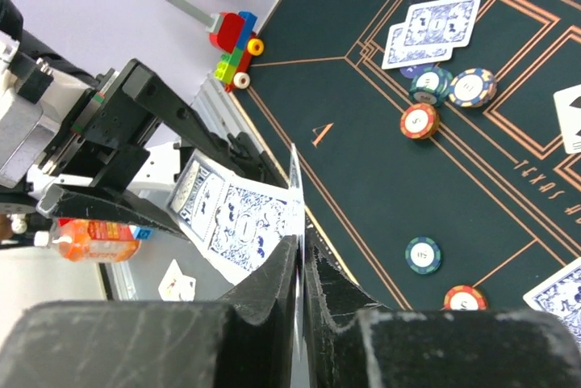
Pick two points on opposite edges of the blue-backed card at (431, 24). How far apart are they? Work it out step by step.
Physical span ~ 8.5 cm
Endpoints: (405, 24), (474, 24)
Span in pixels = 474 - 405 = 69 px
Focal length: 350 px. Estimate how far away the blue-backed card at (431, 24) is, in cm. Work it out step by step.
Depth = focal length * physical span / span in pixels = 350 * 8.5 / 69 = 43.1 cm
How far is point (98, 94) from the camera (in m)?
0.220
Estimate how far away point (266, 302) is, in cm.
7.9
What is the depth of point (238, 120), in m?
0.661
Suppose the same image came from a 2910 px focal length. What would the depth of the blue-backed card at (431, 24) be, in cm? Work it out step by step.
Depth = focal length * physical span / span in pixels = 2910 * 8.5 / 69 = 358.5 cm
